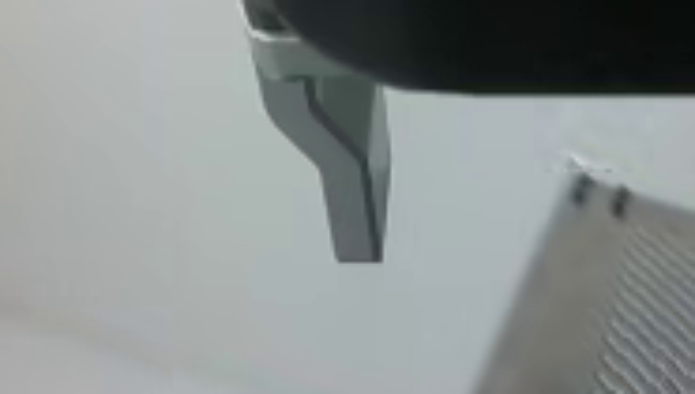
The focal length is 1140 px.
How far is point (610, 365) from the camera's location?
2.047 ft

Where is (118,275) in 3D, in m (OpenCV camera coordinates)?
(-0.311, 0.108, 1.629)

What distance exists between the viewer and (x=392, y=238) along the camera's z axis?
1463mm

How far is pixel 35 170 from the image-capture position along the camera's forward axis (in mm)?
1606

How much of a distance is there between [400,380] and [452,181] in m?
0.312

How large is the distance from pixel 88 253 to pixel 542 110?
2.235ft

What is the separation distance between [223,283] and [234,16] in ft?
1.235

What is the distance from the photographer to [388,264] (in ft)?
4.868

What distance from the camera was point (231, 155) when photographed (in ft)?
4.898

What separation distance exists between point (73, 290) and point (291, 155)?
1.351 ft

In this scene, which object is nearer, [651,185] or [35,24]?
[651,185]

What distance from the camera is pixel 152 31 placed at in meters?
1.458

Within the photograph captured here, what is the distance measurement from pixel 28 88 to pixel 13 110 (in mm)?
44

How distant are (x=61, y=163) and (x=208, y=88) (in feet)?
0.834

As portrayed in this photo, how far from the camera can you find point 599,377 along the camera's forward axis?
612 millimetres

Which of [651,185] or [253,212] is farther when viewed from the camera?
[253,212]

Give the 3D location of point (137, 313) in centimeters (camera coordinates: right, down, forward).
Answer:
(-28.9, 16.1, 164.5)

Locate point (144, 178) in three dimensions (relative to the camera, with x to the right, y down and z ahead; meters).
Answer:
(-0.263, -0.025, 1.550)

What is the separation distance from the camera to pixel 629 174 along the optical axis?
1318 millimetres

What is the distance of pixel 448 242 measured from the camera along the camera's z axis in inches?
56.70
